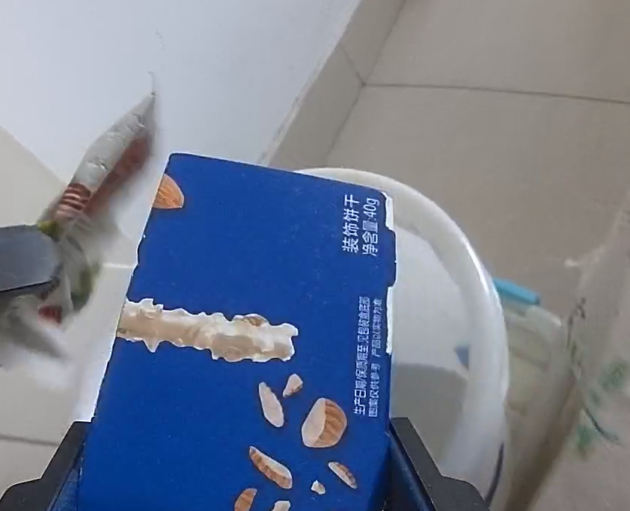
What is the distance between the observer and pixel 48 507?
6.9 centimetres

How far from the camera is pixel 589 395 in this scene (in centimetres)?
11.2

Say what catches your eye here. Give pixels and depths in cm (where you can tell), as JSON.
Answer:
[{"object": "blue almond-biscuit box", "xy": [248, 369], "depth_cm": 10.4}, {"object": "wrapper", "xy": [91, 220]}, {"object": "bin", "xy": [473, 302], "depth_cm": 15.2}]

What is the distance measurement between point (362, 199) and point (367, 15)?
71.8 cm

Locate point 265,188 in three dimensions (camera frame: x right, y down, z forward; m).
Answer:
(-0.013, -0.018, 0.130)

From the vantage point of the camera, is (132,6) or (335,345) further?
(132,6)

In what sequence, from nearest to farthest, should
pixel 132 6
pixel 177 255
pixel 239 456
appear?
pixel 239 456
pixel 177 255
pixel 132 6

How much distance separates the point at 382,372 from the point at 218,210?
0.188 ft

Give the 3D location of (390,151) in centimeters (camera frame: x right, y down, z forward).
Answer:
(10.0, -13.6, 62.8)

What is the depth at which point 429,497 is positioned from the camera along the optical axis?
0.270 feet

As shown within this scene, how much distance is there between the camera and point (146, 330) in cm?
10.3

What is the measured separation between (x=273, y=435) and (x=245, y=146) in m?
0.513

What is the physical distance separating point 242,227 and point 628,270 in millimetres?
112

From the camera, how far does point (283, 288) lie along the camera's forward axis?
0.116 metres

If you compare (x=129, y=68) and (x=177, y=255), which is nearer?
(x=177, y=255)

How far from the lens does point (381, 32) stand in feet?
2.541

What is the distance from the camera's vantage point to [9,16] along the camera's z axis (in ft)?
1.010

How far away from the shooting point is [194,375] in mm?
100
